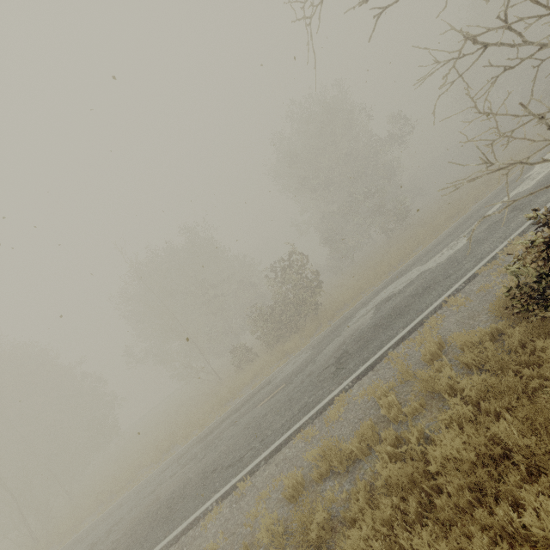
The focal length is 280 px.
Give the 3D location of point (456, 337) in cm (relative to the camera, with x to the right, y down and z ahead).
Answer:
(386, 132, 584)

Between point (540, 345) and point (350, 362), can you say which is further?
point (350, 362)

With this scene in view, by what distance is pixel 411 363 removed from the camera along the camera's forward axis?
7273 millimetres

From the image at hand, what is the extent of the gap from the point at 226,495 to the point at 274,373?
24.7ft

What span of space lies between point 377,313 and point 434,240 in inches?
343

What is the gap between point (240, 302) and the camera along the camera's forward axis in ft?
102

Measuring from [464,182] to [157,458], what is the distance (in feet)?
63.0

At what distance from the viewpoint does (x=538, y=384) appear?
443 cm

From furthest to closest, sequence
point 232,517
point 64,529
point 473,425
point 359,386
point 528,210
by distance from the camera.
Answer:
1. point 64,529
2. point 528,210
3. point 359,386
4. point 232,517
5. point 473,425

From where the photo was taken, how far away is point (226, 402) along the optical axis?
1728 centimetres

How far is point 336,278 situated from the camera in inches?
1282

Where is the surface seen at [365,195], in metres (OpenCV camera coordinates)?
(8.76, -7.68, 26.56)

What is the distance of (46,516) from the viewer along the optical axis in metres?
17.0

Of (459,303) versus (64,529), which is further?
(64,529)

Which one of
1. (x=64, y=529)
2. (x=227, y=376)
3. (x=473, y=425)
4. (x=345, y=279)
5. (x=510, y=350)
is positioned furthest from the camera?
(x=345, y=279)

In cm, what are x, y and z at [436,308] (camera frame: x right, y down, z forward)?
(522, 107, 886)

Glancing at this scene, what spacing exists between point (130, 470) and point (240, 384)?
7.70 m

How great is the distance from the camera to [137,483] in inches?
583

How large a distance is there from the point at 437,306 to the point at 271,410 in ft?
22.4

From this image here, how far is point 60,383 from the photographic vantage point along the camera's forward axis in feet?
90.9

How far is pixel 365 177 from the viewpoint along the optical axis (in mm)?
29062

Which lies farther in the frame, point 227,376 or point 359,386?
point 227,376
